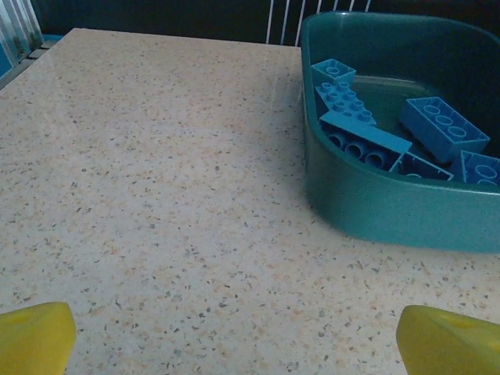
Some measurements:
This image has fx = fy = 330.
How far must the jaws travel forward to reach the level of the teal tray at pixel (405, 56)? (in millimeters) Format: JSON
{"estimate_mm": 293}
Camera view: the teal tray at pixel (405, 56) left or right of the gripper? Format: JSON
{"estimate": "right"}
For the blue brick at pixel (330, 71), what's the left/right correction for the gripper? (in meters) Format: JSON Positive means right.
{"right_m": 0.092}
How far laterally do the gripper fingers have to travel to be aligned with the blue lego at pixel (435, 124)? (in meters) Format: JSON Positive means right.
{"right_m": 0.158}
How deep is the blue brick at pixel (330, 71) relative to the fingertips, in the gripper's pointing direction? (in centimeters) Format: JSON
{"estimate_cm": 28.1}
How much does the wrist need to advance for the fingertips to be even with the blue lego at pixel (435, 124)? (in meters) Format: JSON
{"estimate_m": 0.192}
